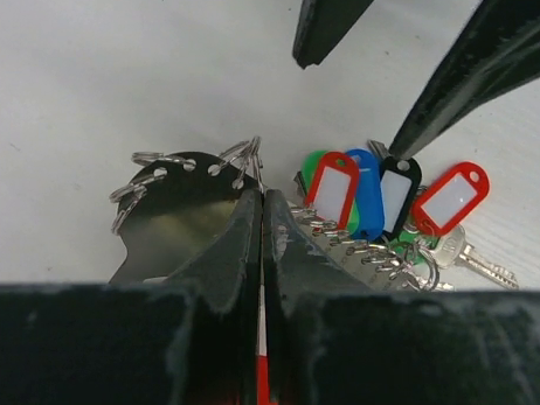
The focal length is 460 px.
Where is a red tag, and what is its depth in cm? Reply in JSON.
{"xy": [451, 198], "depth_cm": 23.1}
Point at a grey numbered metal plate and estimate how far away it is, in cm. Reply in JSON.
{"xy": [184, 211], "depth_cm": 14.6}
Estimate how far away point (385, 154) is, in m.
0.239
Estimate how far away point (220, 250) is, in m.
0.093
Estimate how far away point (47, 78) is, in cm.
26.0
